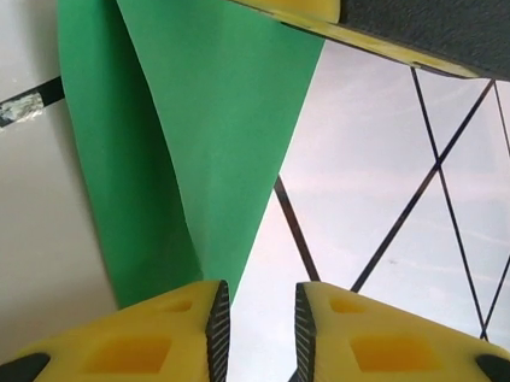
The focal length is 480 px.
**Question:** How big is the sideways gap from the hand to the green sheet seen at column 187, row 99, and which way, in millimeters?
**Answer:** It comes to 17 millimeters to the left.

